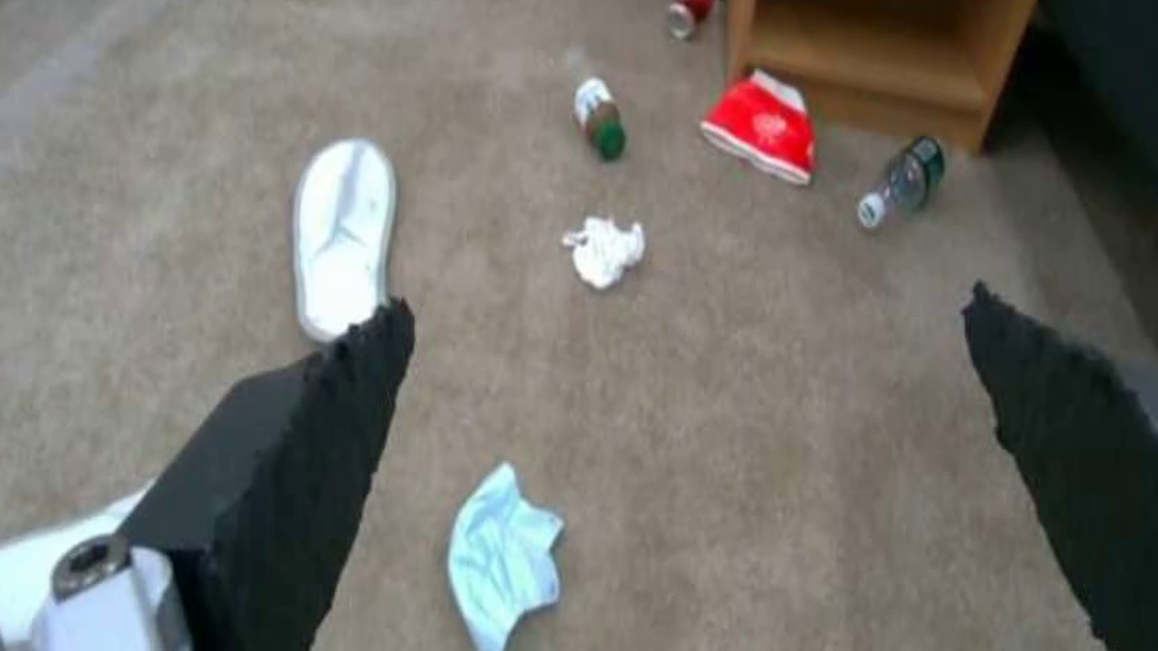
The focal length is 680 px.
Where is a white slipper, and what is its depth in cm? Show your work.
Pixel: (345, 233)
Endpoints: (293, 240), (389, 240)
Size in pixels = 389 - 293 = 96 px
Real size ≈ 10.0 cm
Distance from the camera = focal length × real size / size in pixels = 680 × 10.0 / 96 = 70.8 cm
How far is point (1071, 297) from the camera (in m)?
0.880
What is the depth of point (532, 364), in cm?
70.4
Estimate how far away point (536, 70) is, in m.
1.042
